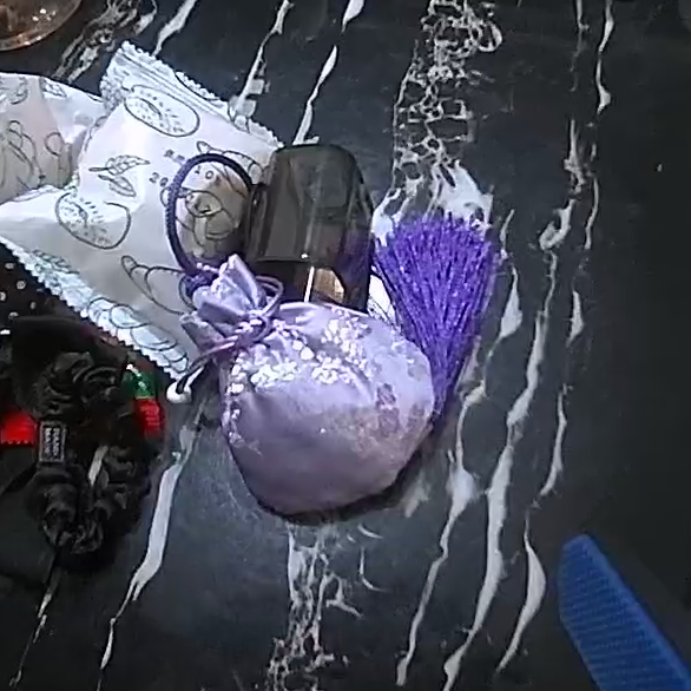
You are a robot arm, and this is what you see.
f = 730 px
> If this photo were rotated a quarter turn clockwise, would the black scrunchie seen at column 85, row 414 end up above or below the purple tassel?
above
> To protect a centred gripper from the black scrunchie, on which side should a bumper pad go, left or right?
left
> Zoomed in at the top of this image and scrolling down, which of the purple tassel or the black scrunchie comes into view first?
the purple tassel
